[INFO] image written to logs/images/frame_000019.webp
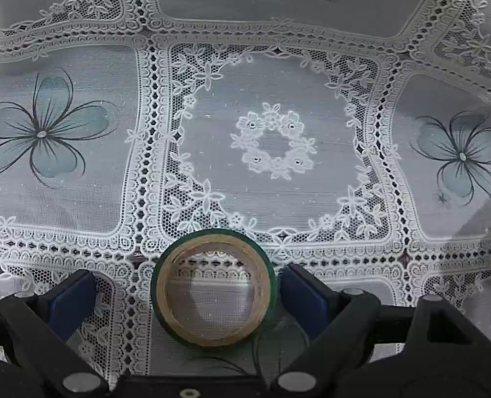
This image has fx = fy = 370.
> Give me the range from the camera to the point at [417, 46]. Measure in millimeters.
The depth is 148 millimetres.
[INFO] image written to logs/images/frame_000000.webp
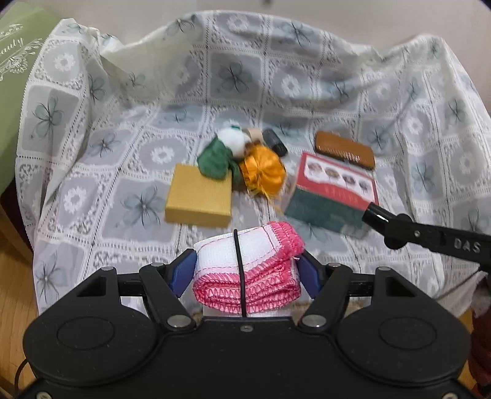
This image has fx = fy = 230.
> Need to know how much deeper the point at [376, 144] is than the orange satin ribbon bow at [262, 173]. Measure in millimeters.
Something like 169 millimetres.
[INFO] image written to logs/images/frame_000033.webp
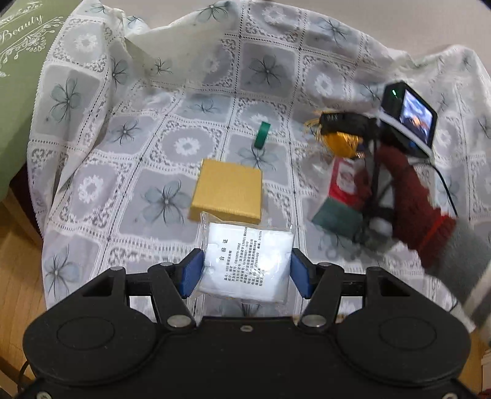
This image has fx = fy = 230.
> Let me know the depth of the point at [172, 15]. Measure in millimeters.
348 millimetres.
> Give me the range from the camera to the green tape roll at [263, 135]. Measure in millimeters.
Its depth is about 390 millimetres.
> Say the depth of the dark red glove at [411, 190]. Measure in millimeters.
Somewhere near 201 millimetres.
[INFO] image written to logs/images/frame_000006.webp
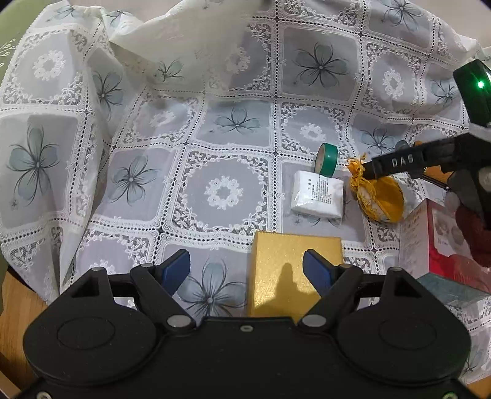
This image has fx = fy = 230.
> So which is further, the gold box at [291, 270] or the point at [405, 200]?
The point at [405, 200].
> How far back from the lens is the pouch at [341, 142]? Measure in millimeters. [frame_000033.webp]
It's roughly 361 millimetres from the lens.
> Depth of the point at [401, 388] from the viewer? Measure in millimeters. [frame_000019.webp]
Maybe 57 millimetres.
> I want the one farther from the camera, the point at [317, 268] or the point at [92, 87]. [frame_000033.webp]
The point at [92, 87] sits farther back.
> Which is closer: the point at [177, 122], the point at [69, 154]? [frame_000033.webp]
Going with the point at [69, 154].
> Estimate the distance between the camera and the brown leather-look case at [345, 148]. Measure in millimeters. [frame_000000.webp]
492 millimetres.
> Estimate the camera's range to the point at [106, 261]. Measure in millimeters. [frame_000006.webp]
I'd estimate 208 millimetres.
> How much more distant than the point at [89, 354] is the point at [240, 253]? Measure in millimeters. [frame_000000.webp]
The point at [240, 253] is farther by 88 millimetres.
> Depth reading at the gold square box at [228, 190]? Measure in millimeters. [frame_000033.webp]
Around 288 millimetres.
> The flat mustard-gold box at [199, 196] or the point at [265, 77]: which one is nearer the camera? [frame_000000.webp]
Looks like the flat mustard-gold box at [199, 196].
